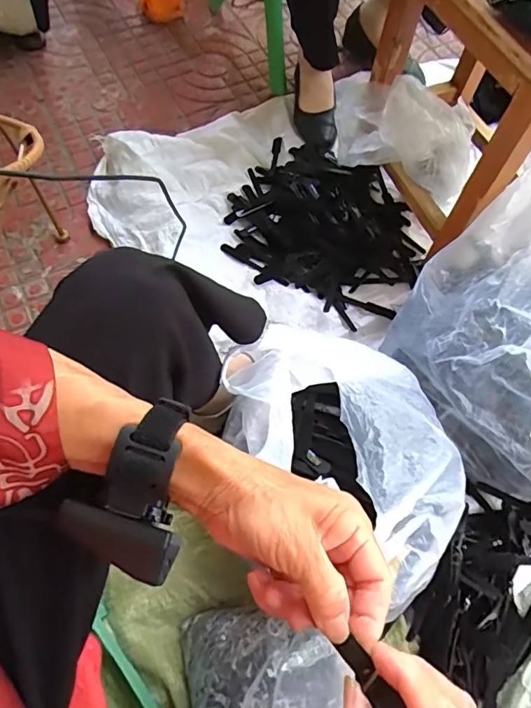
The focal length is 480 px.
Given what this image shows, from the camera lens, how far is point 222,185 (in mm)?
862

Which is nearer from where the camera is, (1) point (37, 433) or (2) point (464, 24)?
(1) point (37, 433)

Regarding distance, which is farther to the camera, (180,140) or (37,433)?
(180,140)

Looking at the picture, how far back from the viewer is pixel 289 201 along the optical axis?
0.832 m

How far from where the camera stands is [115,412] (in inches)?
10.90

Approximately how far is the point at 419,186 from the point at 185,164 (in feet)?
1.387

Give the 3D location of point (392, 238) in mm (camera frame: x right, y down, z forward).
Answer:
(221, -202, 818)

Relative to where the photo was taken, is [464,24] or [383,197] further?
[383,197]

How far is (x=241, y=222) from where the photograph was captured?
2.702 feet

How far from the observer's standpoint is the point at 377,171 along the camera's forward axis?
873mm

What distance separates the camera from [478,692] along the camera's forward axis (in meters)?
0.595

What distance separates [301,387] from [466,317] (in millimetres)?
234

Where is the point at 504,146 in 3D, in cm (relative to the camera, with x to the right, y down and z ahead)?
(28.7, -25.0, 55.6)

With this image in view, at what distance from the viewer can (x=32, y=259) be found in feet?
2.710

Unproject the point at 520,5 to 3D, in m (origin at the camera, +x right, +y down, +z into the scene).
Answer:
(0.264, -0.362, 0.466)

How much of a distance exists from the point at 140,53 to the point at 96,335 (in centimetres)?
95.9

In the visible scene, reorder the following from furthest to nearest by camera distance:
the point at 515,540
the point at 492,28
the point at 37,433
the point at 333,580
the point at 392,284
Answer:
the point at 392,284, the point at 515,540, the point at 492,28, the point at 37,433, the point at 333,580

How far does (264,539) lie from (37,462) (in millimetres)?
137

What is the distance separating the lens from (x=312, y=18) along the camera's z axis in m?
0.727

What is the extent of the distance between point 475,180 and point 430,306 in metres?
0.177

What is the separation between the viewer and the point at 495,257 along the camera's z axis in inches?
25.38

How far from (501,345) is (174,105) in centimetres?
79.3

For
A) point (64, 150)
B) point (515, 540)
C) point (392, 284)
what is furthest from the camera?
point (64, 150)
